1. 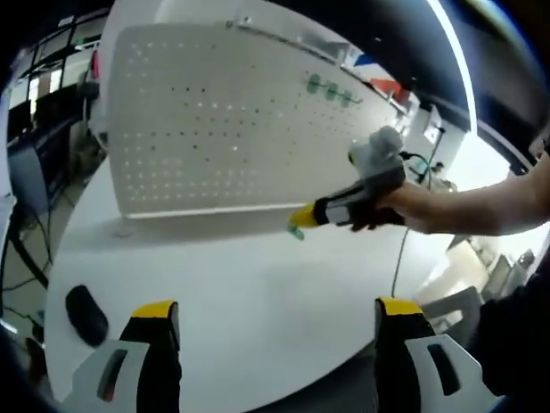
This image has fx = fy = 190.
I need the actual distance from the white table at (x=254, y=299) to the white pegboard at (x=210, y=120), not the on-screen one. 0.304 meters
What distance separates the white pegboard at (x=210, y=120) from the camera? 0.289 meters
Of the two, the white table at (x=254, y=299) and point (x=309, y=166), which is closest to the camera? The white table at (x=254, y=299)
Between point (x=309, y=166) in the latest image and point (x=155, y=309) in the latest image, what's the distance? 0.435 meters
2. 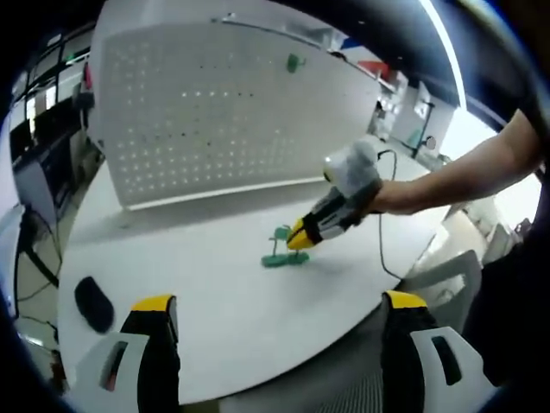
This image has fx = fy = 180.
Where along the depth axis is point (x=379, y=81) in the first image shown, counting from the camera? 3.023 meters
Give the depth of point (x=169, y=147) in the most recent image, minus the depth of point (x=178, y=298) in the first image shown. 0.061 meters
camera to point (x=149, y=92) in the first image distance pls 0.208 meters
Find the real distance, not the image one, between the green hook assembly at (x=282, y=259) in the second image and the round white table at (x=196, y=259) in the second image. 0.146 meters
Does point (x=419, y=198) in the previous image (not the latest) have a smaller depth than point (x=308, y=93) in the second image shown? Yes
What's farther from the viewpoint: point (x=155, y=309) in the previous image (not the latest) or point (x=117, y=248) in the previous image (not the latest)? Point (x=117, y=248) in the previous image (not the latest)
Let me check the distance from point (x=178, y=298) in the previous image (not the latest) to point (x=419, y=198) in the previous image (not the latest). 0.363 meters
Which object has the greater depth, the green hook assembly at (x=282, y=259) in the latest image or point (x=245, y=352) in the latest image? The green hook assembly at (x=282, y=259) in the latest image
